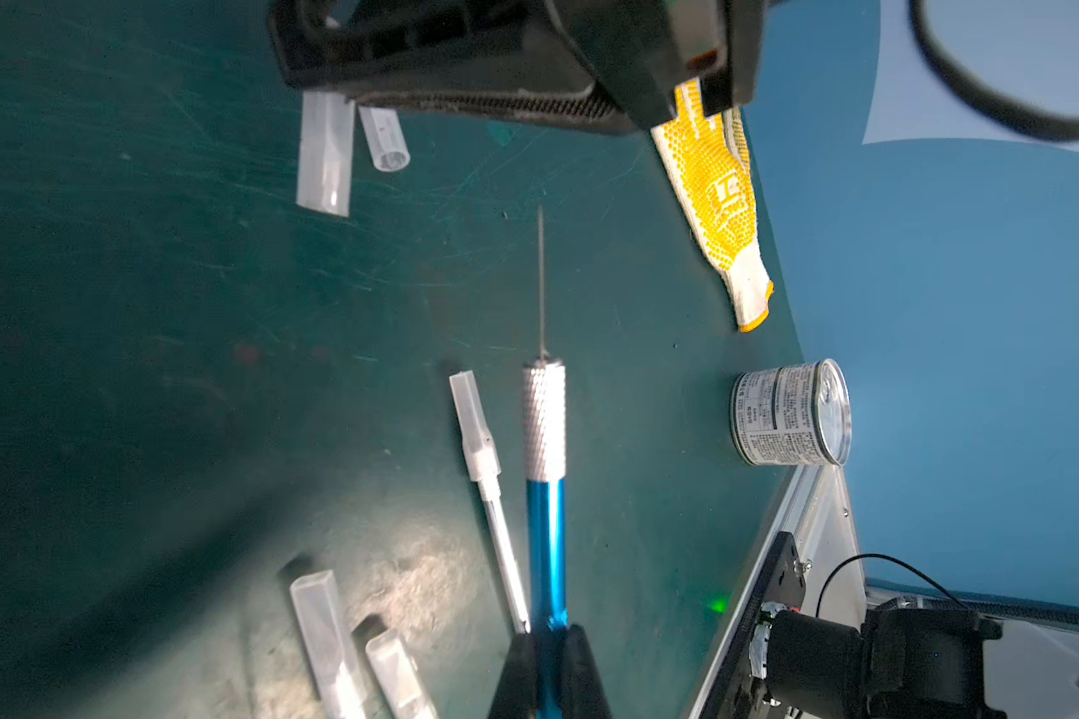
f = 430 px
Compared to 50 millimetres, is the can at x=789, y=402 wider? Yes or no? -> yes
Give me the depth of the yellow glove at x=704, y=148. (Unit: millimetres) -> Somewhere near 305 millimetres.
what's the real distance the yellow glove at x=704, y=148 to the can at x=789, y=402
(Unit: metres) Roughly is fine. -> roughly 0.18 metres
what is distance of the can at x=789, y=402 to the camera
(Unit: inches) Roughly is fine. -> 12 inches.
